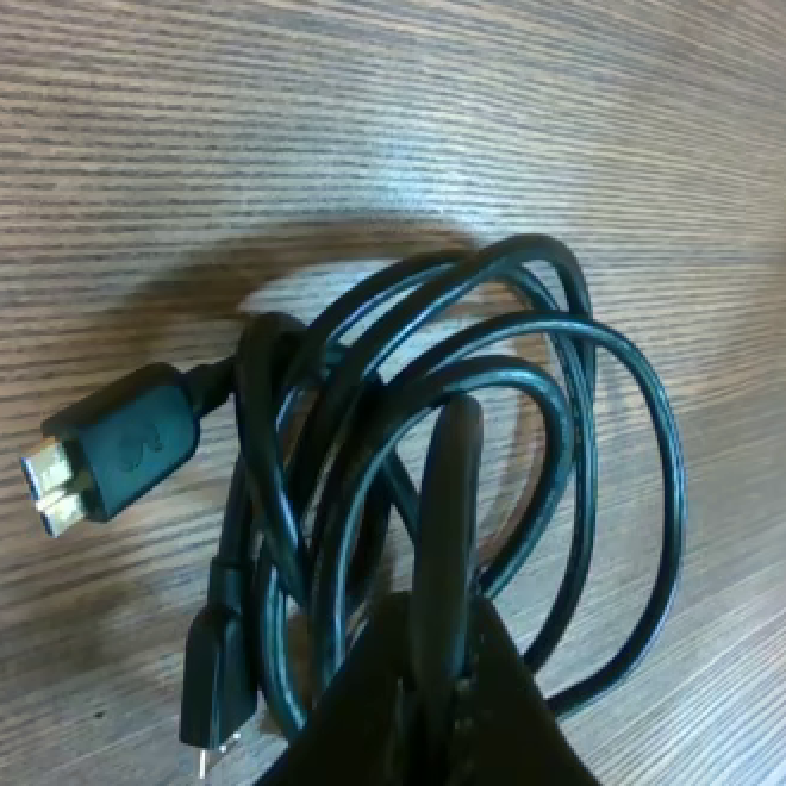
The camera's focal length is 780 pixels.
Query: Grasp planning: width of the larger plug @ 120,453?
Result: 16 mm.
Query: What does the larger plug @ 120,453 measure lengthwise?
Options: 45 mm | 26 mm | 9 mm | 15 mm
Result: 26 mm
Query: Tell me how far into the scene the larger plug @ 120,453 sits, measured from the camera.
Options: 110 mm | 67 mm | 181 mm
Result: 110 mm
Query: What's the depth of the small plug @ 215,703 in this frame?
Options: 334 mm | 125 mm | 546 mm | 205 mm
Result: 125 mm
